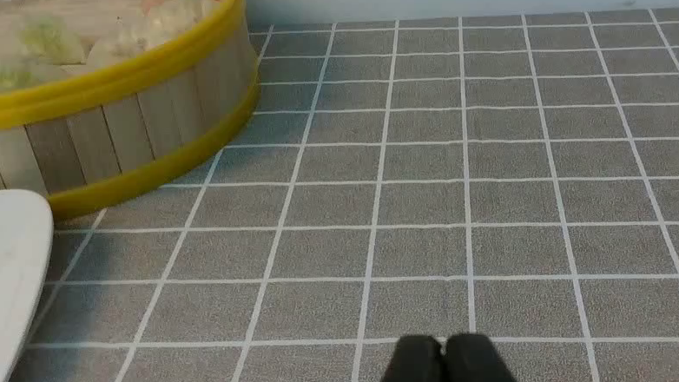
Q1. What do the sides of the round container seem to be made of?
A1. They look like strips of wood or bamboo.

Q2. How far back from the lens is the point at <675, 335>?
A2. Roughly 313 mm

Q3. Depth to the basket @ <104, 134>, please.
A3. Roughly 399 mm

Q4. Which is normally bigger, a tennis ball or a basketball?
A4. A basketball is normally much bigger than a tennis ball.

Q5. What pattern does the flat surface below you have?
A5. It has a grid of white lines on a speckled grey background.

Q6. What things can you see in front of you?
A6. A round container holding pale and green items, a white object's edge, a grey surface and black gripper tips

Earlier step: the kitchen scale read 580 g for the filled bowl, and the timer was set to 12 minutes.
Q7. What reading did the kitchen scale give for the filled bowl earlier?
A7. 580 g

